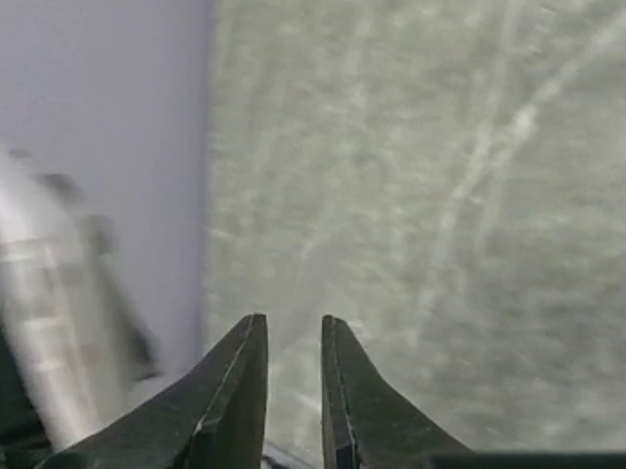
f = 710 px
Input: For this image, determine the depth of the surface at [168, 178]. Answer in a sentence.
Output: The distance from the camera to the surface at [168, 178] is 0.737 meters.
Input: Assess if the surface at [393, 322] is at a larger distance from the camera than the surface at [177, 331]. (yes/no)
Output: No
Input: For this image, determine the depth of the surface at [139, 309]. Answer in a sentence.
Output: Looking through the camera, the surface at [139, 309] is about 0.725 meters away.
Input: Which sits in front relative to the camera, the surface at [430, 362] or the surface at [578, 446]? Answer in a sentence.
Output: In the depth comparison of the surface at [430, 362] and the surface at [578, 446], the closer one is the surface at [578, 446].
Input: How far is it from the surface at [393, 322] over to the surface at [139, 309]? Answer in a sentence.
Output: The segment joining the surface at [393, 322] and the surface at [139, 309] has a length of 0.334 meters.
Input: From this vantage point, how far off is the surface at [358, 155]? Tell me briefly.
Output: The surface at [358, 155] sits 0.519 meters from the camera.
